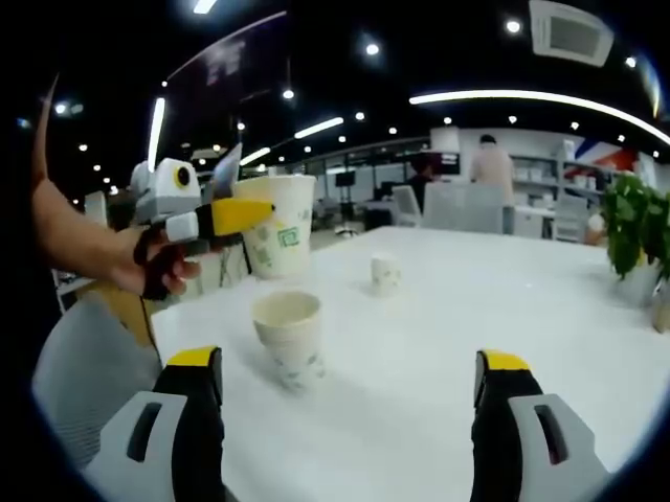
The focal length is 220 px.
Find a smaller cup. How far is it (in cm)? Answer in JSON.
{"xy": [384, 266], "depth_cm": 42.3}
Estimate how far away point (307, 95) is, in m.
3.188
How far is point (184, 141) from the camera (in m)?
3.460
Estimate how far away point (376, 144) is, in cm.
524.9
